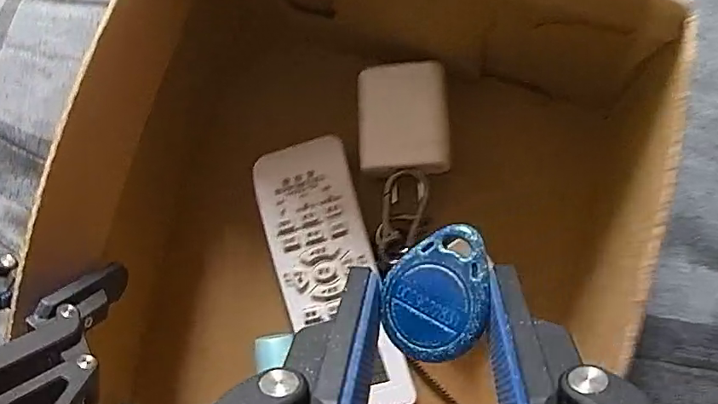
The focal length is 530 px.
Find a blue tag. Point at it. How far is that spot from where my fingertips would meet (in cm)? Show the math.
Where the fingertips would meet: at (436, 292), depth ~ 12.9 cm
Blue tag: at (434, 300), depth ~ 11.5 cm
Ahead = object depth - fingertip depth = 11.5 - 12.9 = -1.4 cm
Right of the fingertips ~ -0.1 cm
Down from the fingertips ~ -0.2 cm
Distance = sqrt(ahead**2 + right**2 + down**2) = sqrt((-1.4)**2 + (-0.1)**2 + (-0.2)**2) = 1.4 cm
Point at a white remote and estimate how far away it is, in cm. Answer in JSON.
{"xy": [302, 185], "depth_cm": 24.4}
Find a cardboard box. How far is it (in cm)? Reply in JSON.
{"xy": [236, 38], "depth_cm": 27.6}
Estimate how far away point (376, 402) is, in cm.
22.6
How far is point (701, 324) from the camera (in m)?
0.23
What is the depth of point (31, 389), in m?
0.11
